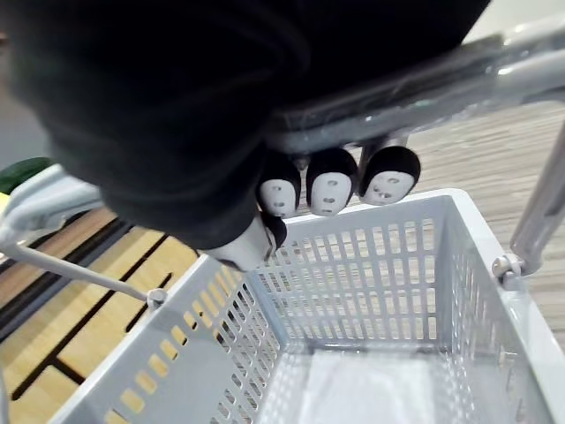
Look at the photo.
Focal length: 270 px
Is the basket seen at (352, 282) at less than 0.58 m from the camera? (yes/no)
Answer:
Yes.
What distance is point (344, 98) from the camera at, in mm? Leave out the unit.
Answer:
66
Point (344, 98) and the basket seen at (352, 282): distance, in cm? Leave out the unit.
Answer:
27.3
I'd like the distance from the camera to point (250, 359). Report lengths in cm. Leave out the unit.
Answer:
32.7
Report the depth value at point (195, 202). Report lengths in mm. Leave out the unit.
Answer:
65
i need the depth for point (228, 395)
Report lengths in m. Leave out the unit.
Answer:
0.283
